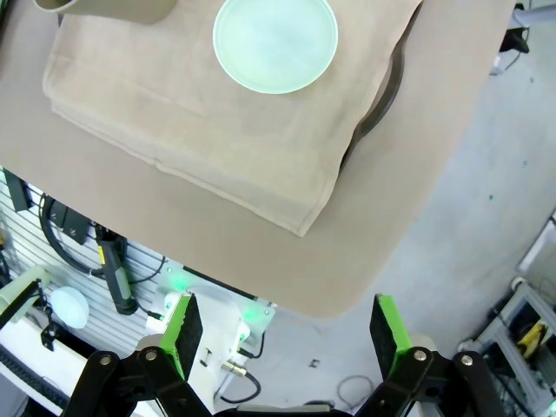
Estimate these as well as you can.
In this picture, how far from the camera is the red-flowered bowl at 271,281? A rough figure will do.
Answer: red-flowered bowl not found
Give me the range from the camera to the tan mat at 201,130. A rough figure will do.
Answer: 34 centimetres
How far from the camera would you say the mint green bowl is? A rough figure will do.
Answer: 26 centimetres
